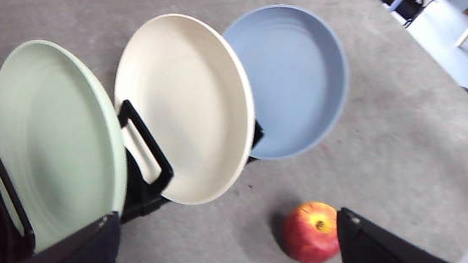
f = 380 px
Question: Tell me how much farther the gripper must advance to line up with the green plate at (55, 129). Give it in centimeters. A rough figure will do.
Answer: 24 centimeters

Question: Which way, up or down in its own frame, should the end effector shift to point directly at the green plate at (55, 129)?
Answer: Down

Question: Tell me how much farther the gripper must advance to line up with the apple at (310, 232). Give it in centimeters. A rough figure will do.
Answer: 27 centimeters

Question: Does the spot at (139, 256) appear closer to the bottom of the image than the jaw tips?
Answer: Yes

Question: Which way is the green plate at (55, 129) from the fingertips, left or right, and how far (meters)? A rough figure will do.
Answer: Left: 0.16 meters

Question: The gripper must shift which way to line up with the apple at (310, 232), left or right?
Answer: Right

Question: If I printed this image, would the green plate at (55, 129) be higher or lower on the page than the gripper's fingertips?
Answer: Higher

